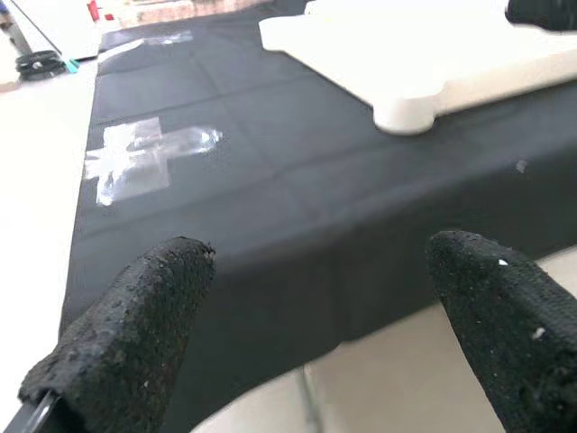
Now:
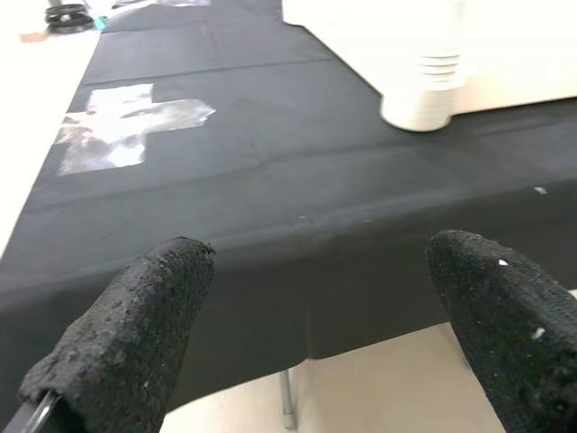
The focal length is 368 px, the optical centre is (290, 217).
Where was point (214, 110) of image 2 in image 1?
[222, 133]
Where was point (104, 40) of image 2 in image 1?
[102, 82]
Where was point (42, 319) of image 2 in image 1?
hidden
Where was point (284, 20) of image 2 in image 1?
[264, 47]
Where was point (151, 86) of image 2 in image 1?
[158, 118]
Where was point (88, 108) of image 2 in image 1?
[105, 145]
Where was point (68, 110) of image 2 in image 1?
[87, 149]
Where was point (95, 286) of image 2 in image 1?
hidden
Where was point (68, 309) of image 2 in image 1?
hidden
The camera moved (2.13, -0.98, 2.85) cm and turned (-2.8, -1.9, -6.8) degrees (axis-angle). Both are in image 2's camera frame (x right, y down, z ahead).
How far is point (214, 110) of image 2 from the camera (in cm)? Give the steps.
Same point in image 1: (222, 133)
Lens distortion: small
With the camera's turn undone = (222, 133) rotated by (2.8, 1.9, 6.8) degrees = (245, 108)
Shift in x = 245 − 214 = 31 px
Pixels from centre = 245 − 290 = -45 px
Depth = (focal length × move right − pixels from centre × move ahead) ÷ shift = (368 × 2.13 − (-45) × 2.85) ÷ 31 = (783.84 − (-128.25)) ÷ 31 = 912.09 ÷ 31 = 29.4 cm
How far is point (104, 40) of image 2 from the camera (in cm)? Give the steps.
Same point in image 1: (102, 82)
Lens distortion: small
With the camera's turn undone = (102, 82) rotated by (2.8, 1.9, 6.8) degrees = (132, 43)
Shift in x = 132 − 104 = 28 px
Pixels from centre = 132 − 290 = -158 px
Depth = (focal length × move right − pixels from centre × move ahead) ÷ shift = (368 × 2.13 − (-158) × 2.85) ÷ 28 = (783.84 − (-450.3)) ÷ 28 = 1234.14 ÷ 28 = 44.1 cm
